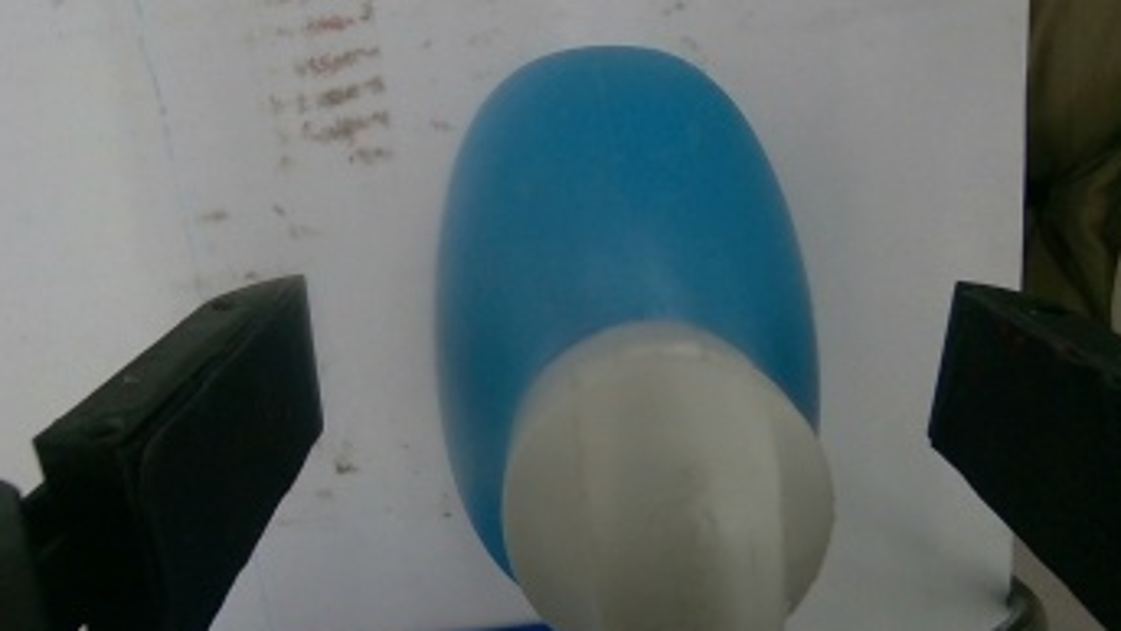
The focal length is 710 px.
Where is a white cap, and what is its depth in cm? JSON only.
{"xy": [665, 475], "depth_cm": 6.1}
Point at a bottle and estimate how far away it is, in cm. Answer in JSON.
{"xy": [625, 344], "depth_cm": 7.1}
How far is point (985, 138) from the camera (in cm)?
25.3
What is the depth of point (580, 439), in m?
0.07
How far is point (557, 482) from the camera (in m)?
0.07
